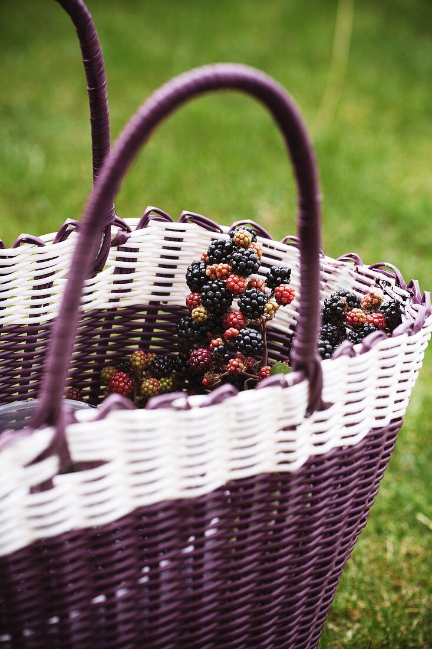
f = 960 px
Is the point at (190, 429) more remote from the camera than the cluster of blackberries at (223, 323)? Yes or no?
no
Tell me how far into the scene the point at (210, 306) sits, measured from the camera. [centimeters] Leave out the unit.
69.9
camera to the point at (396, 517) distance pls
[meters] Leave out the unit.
0.899
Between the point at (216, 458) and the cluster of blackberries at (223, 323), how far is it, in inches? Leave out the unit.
7.2
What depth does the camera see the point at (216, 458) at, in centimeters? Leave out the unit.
54.5
